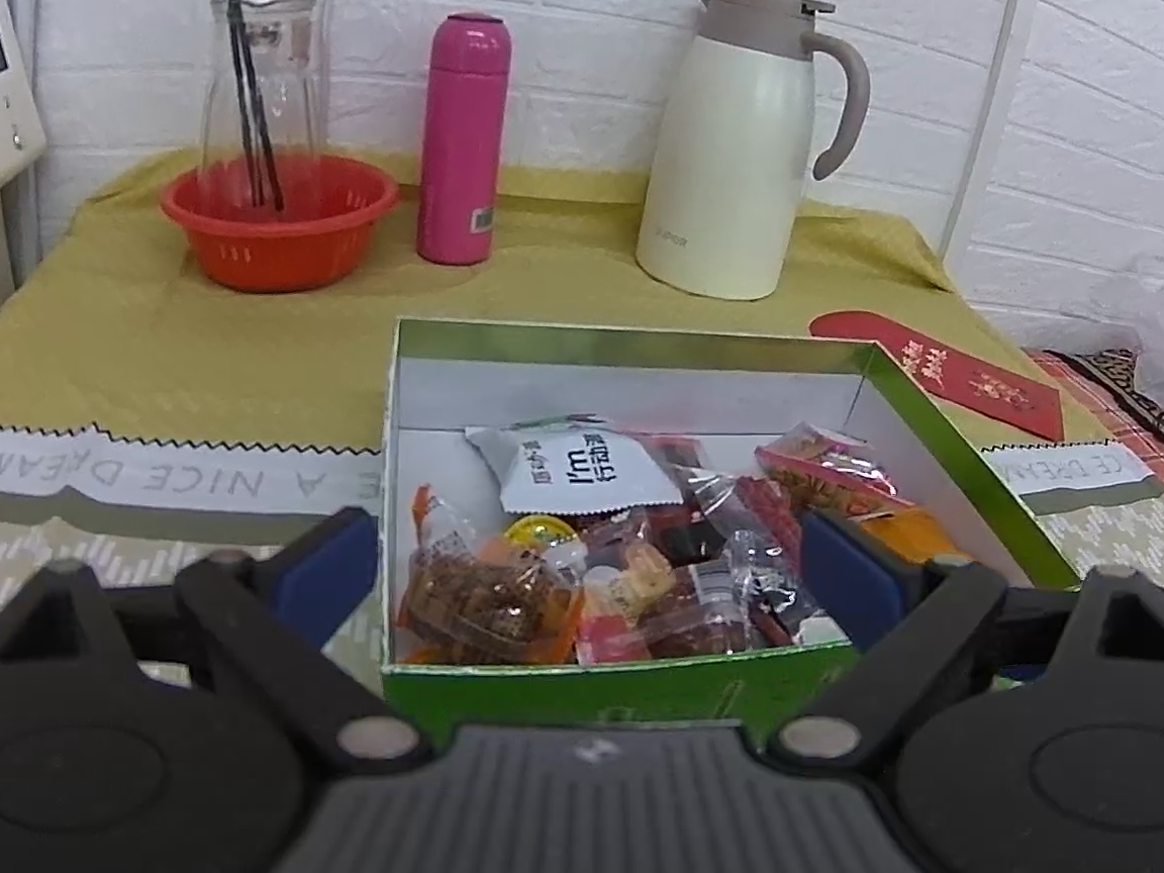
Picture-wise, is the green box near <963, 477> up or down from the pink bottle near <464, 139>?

down

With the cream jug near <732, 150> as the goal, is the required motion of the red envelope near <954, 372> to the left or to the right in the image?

left

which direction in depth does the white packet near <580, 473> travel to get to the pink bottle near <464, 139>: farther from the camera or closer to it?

farther

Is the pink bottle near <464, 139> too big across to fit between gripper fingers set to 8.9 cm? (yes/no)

no

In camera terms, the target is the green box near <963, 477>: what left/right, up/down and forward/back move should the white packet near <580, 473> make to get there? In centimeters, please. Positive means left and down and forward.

(-19.3, 1.1, 1.7)

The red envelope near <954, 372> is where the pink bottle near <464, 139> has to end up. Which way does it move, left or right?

right

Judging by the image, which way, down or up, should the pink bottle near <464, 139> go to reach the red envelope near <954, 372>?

down

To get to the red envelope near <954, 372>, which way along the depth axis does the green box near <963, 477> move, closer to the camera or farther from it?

farther

